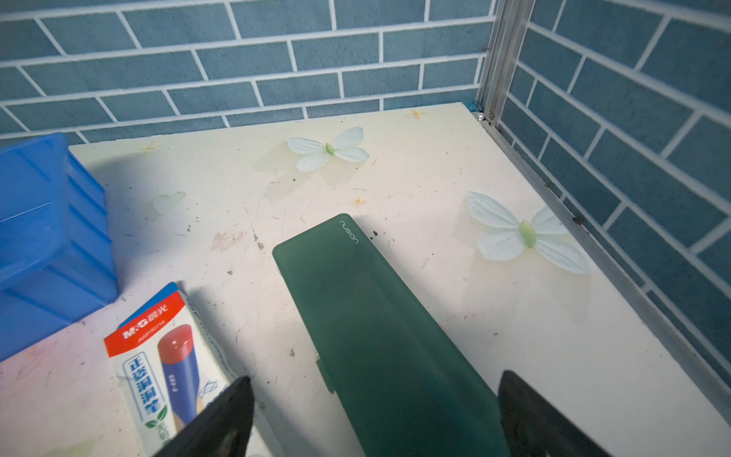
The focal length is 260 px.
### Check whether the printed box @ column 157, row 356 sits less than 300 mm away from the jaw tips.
Yes

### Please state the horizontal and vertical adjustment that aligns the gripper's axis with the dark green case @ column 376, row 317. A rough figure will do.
Right 5 mm; down 33 mm

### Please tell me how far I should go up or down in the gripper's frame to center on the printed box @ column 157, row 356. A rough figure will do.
Down 48 mm

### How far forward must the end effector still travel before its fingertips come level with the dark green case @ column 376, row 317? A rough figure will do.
67 mm

